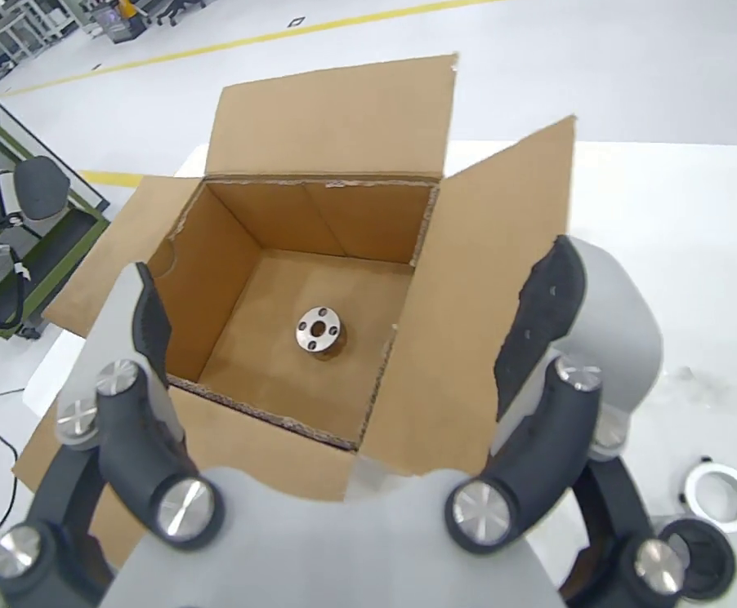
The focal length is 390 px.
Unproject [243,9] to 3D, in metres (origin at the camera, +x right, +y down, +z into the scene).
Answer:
(-1.100, -2.547, 2.944)

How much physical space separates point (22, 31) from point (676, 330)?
6.381 m

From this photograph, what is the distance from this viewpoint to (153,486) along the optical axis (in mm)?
68

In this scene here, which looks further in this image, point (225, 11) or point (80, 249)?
point (225, 11)

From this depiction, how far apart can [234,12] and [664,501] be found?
404.7 centimetres

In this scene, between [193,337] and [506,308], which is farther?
[193,337]

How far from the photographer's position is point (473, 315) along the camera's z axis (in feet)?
0.735

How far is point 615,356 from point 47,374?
0.783 meters

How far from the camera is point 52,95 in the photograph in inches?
129.67

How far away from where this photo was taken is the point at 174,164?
6.440 ft

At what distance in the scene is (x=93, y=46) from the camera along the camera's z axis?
12.264 feet

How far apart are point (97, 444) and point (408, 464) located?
0.535 feet

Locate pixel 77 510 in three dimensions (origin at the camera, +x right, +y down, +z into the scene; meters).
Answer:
(-0.055, 0.039, 0.073)

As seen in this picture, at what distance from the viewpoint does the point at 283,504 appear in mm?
64

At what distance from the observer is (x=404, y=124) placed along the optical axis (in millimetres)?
346

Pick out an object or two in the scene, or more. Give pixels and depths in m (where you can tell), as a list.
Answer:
- white ring [717, 494]
- black ring [698, 567]
- flange [319, 328]: 0.478 m
- box [296, 221]: 0.487 m

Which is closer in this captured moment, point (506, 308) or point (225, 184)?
point (506, 308)

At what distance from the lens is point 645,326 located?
8.1cm
